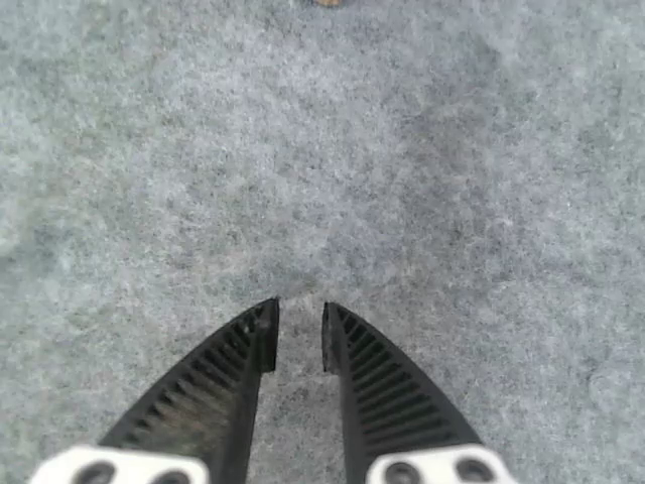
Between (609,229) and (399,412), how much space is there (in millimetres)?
120

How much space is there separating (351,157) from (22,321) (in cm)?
10.8

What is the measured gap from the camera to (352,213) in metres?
0.149

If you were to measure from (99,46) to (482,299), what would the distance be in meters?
0.146

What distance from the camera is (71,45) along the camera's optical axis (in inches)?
5.46

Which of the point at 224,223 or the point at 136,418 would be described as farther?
the point at 224,223

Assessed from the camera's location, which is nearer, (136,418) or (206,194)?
(136,418)

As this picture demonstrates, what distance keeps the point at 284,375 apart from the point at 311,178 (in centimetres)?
6.2

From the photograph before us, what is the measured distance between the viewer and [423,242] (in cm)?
15.2

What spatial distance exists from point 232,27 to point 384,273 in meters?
0.094

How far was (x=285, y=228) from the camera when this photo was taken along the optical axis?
0.144 m

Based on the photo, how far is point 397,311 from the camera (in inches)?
5.80

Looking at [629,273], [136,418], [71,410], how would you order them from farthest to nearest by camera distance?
[629,273], [71,410], [136,418]

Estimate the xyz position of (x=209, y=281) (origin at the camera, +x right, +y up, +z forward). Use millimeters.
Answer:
(-37, -12, 138)

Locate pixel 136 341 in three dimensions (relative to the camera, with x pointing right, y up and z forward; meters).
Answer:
(-0.056, -0.028, 0.132)

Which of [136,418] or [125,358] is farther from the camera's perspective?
[125,358]

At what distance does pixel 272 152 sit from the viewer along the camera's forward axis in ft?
0.480

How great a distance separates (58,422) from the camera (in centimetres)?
12.6

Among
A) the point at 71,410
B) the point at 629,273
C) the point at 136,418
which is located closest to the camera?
the point at 136,418

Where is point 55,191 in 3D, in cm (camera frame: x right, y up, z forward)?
(-8.0, 1.5, 13.3)

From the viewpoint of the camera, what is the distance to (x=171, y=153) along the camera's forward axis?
5.53 inches

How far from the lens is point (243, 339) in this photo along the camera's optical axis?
104 millimetres

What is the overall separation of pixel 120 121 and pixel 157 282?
0.050 meters
